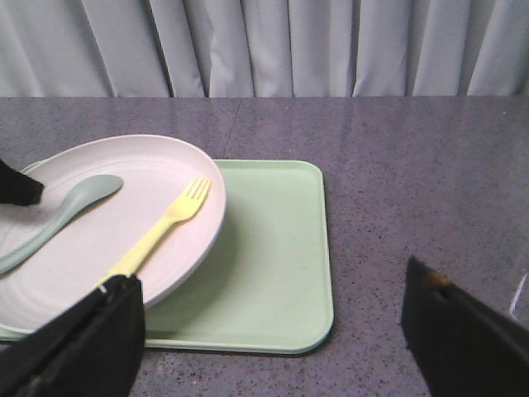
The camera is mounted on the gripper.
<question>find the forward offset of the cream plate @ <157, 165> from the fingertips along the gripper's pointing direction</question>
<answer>Around 36.9 centimetres</answer>
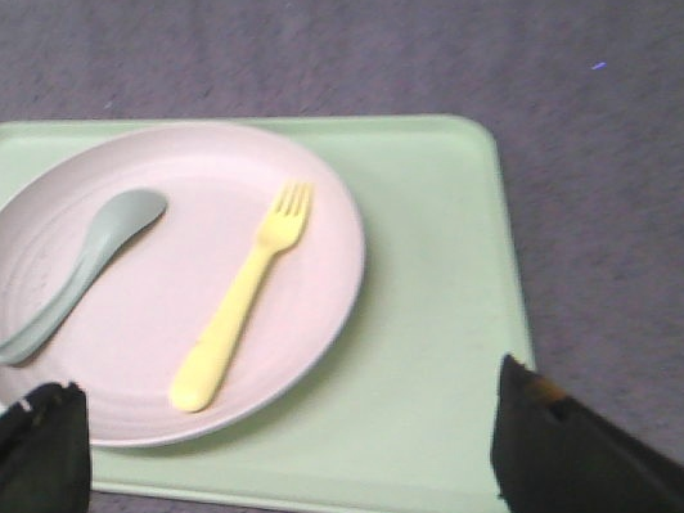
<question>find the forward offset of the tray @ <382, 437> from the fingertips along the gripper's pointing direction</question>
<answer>Around 14.9 centimetres</answer>
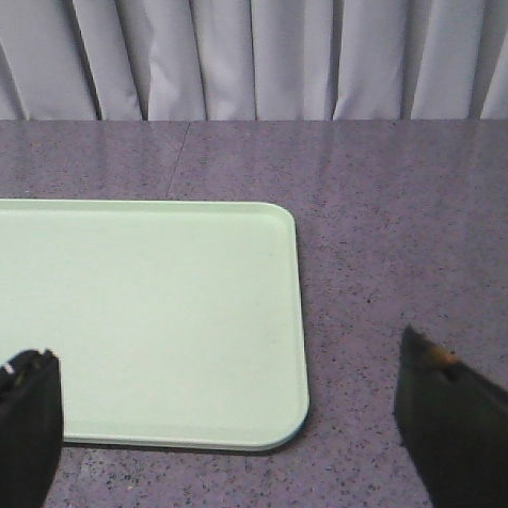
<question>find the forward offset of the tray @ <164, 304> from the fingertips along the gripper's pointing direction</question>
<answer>Around 27.1 centimetres</answer>
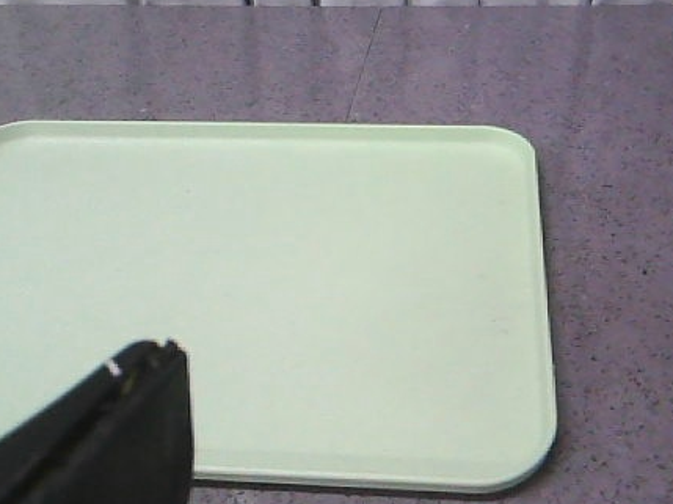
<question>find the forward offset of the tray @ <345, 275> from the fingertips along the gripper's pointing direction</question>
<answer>Around 27.1 centimetres</answer>
